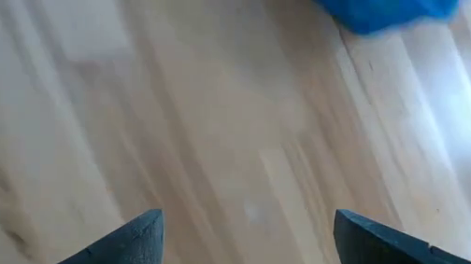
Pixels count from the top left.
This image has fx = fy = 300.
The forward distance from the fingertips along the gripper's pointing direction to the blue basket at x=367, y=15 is 10.9 centimeters.
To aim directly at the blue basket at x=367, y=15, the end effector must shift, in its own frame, up.
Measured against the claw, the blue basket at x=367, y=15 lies right.
